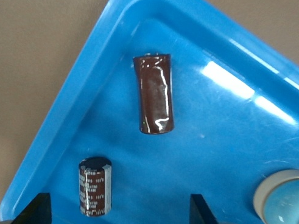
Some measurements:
> How far does the camera sit from the dark-sleeved capacitor at <95, 185> (centimetres)? Answer in JSON.
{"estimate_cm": 19.7}
> is the surface at <193, 175> more distant from the lens than the brown capacitor at <155, 94>
Answer in JSON.
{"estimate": true}
> For this image, determine the depth of the surface at <209, 13>. Use centimetres. Answer in JSON.
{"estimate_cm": 16.6}
> Estimate how far the dark-sleeved capacitor at <95, 185> lies from the brown capacitor at <155, 94> in the physical scene. Use centimetres. Answer in JSON.
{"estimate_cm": 9.3}
> Compare the depth of the surface at <70, 48> and the surface at <177, 9>. Which is farther? Answer in JSON.
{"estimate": "surface at <70, 48>"}
